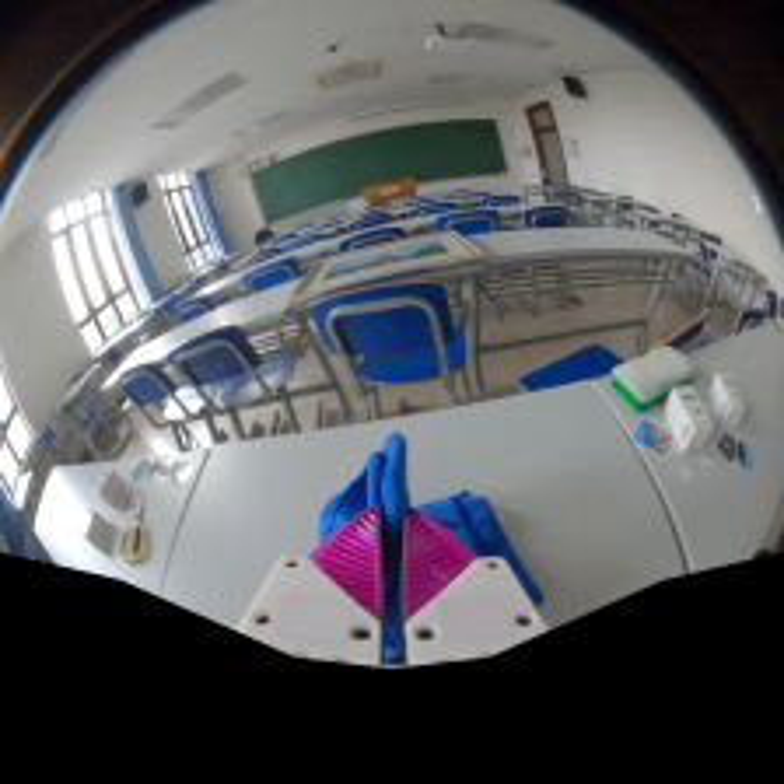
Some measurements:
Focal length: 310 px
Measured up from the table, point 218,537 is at 0.000 m.
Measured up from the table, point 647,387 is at 0.028 m.
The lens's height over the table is 0.282 m.
